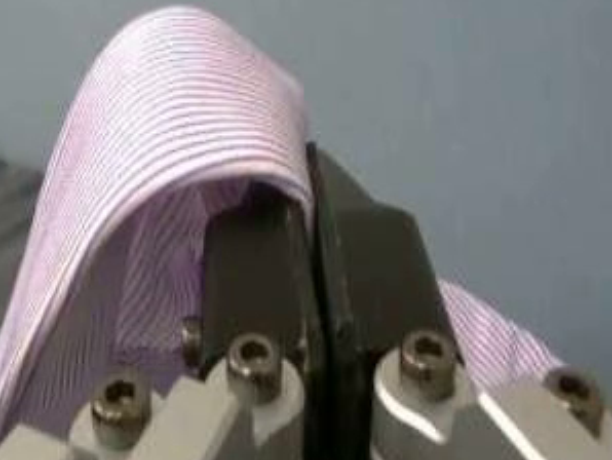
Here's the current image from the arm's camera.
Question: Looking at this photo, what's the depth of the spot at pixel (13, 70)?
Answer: Approximately 93.4cm.

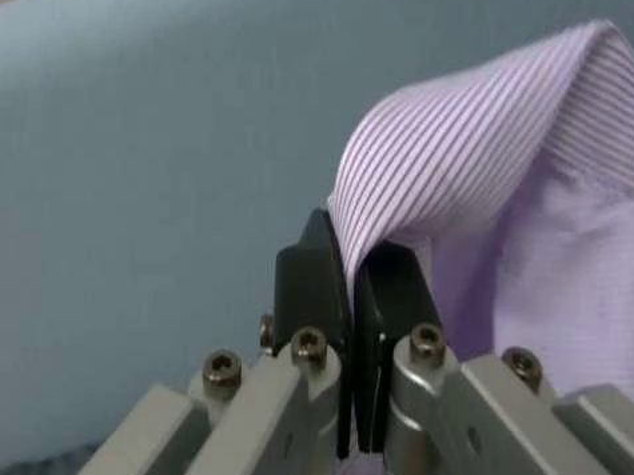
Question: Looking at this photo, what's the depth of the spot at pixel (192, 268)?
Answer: Approximately 50.7cm.

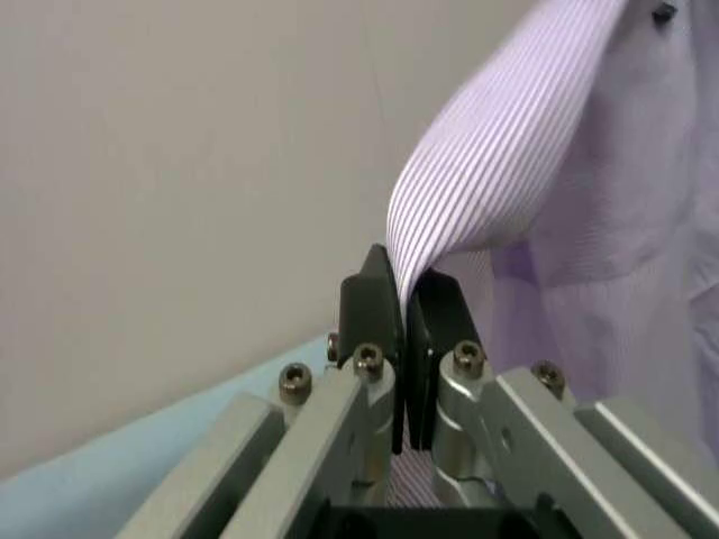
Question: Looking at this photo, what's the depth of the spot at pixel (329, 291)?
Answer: Approximately 70.4cm.

